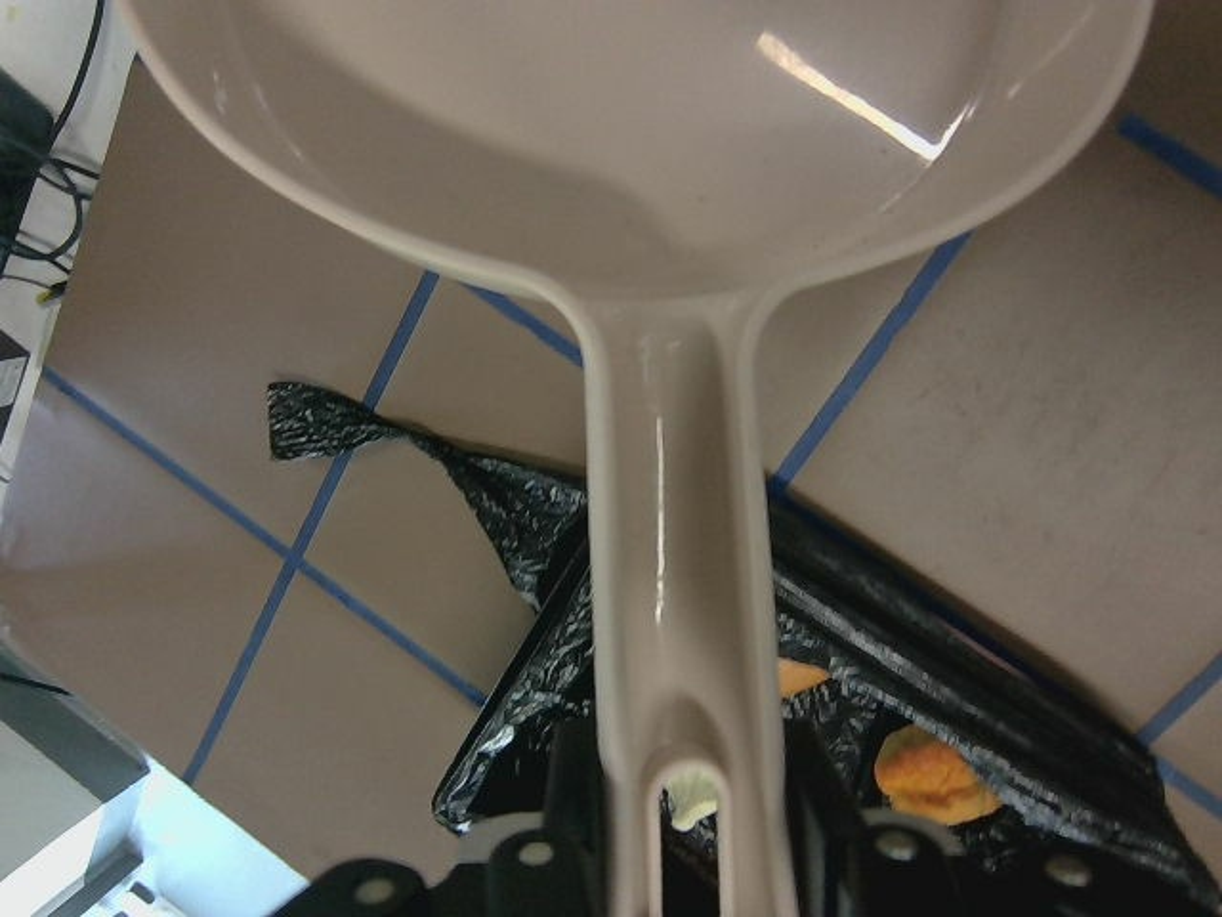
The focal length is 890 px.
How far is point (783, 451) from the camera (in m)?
0.49
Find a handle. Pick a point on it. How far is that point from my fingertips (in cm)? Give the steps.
Where the fingertips would meet: pixel (684, 779), depth ≈ 16.0 cm
Handle: pixel (684, 625), depth ≈ 14.7 cm
Forward = object depth - fingertip depth = 14.7 - 16.0 = -1.3 cm
Right of the fingertips ≈ -0.1 cm
Down from the fingertips ≈ -3.0 cm
Distance = √(forward² + right² + down²) = √((-1.3)² + (-0.1)² + (-3.0)²) = 3.3 cm
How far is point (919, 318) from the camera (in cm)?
45.4
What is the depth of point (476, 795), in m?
0.49
